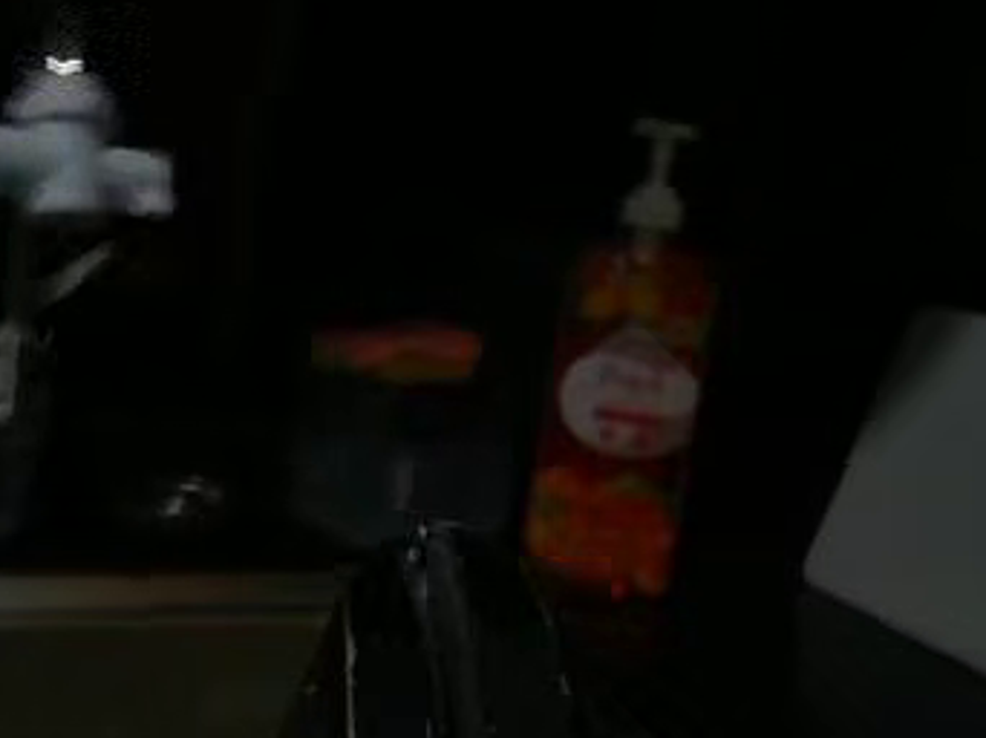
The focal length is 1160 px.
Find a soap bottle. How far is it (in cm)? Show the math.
Pixel: (638, 304)
Edge pixels: (591, 589), (666, 122)
Apparent size = √((666 − 591)² + (589 − 122)²) = 473 px
Real size ≈ 26.6 cm
Depth = focal length × real size ÷ apparent size = 1160 × 26.6 ÷ 473 = 65.2 cm
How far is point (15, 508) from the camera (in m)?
0.655
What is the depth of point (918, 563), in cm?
66.8
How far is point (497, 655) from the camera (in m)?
0.083
